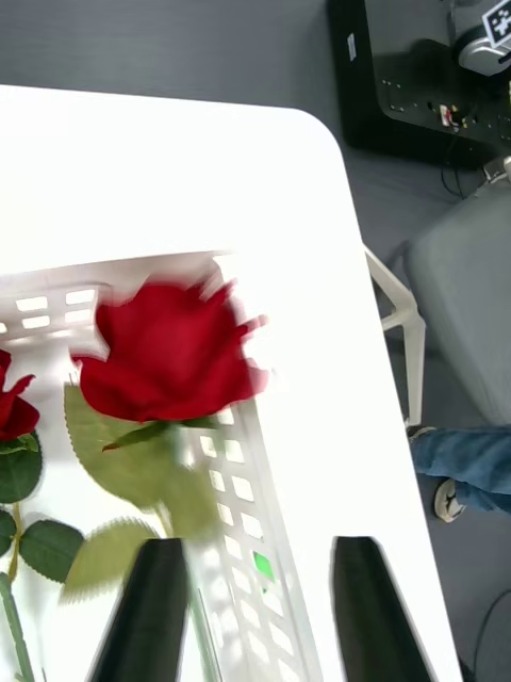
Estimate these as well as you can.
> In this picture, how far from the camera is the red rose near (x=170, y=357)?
26.4cm.
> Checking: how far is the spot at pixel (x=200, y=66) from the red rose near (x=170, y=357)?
130.7cm.
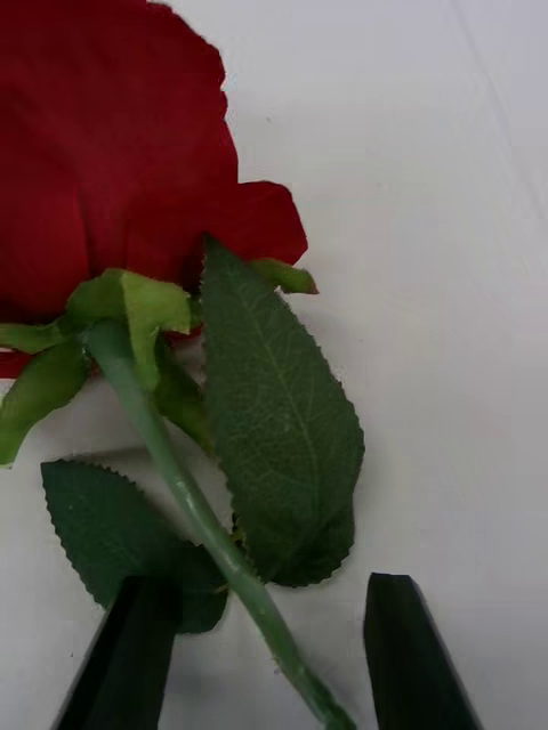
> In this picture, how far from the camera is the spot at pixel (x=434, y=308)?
13.8cm.
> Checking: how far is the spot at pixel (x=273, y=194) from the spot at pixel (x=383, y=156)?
7.9cm.
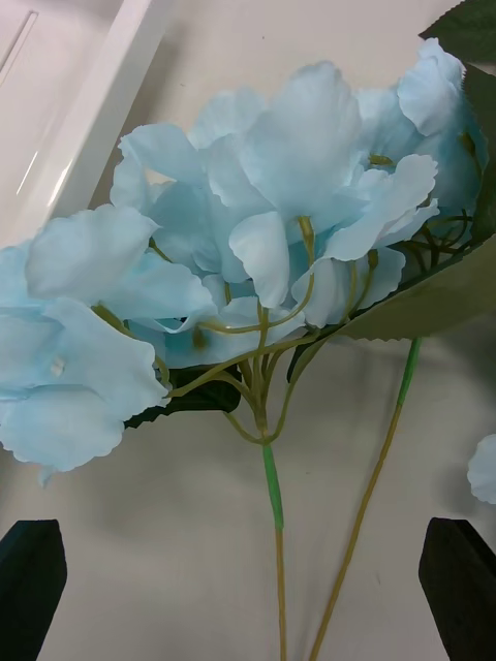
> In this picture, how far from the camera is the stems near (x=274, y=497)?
19.6cm.
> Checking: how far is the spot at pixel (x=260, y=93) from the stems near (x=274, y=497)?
22.8cm.
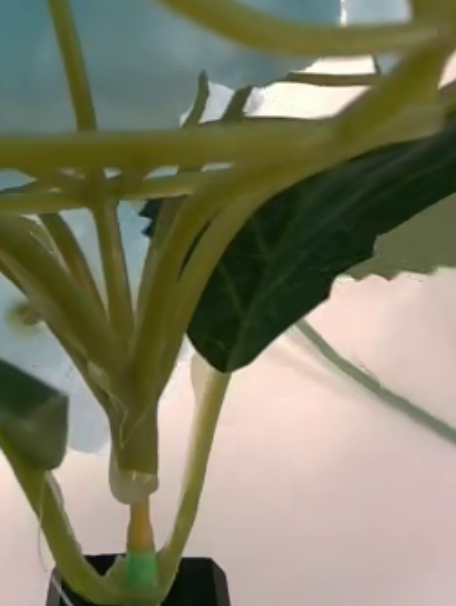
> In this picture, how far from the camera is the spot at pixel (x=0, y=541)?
30.6cm.
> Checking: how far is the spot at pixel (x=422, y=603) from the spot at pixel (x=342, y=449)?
8.2cm.
